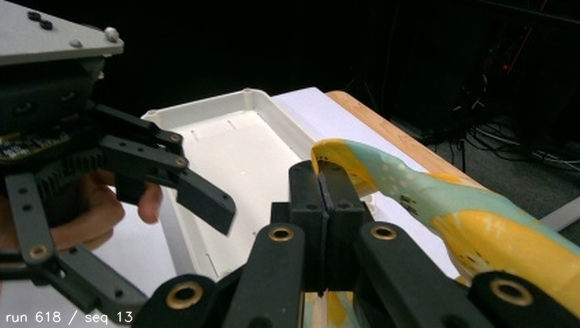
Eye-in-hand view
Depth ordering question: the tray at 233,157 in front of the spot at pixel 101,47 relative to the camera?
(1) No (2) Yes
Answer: 1
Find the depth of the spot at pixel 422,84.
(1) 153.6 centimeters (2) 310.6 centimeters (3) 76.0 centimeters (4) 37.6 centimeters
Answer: 1
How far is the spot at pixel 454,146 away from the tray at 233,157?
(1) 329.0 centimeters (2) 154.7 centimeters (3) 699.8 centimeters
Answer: 2
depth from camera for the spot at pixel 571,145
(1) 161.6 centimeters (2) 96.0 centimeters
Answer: 1
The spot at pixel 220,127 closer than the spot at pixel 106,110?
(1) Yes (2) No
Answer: 2
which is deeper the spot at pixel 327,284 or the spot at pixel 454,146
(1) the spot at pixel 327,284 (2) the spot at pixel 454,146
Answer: 2
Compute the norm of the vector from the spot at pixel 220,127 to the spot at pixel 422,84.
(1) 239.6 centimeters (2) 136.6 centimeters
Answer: 2
